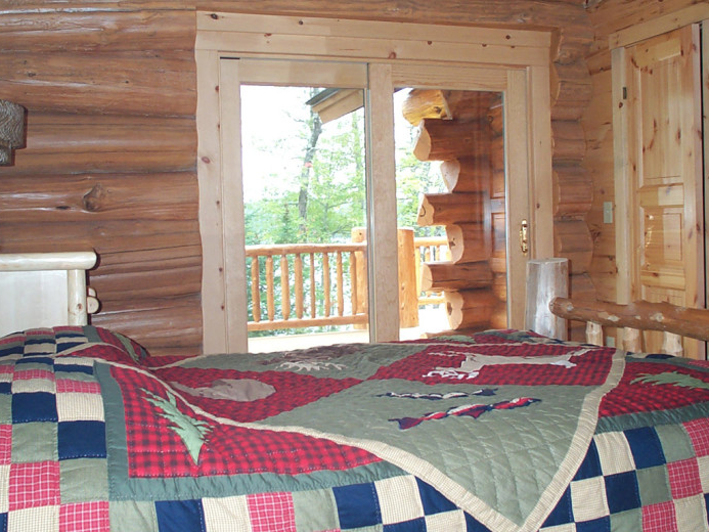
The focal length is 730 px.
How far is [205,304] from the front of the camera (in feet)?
12.3

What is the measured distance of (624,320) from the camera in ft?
7.33

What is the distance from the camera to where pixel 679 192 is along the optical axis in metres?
3.88

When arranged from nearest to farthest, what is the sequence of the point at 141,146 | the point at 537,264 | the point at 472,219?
1. the point at 537,264
2. the point at 141,146
3. the point at 472,219

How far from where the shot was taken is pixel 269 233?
3.90 m

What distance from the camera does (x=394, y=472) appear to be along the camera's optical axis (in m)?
1.31

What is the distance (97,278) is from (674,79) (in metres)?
3.15

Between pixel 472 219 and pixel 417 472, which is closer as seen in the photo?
pixel 417 472

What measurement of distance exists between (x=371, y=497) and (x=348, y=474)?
2.3 inches

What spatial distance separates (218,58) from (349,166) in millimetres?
882

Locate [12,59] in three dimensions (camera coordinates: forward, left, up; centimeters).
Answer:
(343, 159, 96)

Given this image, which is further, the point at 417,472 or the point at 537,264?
the point at 537,264

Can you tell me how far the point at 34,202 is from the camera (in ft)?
11.5

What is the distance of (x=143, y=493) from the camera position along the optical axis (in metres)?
1.17

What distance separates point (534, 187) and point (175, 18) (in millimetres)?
2224

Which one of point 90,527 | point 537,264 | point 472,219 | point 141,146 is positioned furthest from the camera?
point 472,219

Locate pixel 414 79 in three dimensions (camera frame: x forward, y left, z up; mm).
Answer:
(4126, -340, 1051)

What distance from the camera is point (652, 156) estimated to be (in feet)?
13.4

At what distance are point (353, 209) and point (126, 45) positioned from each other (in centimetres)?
142

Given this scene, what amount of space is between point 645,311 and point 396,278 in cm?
201

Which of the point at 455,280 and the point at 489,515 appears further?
the point at 455,280

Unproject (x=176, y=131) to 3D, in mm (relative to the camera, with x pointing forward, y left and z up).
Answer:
(3687, 892, 675)

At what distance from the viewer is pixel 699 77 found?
373 cm
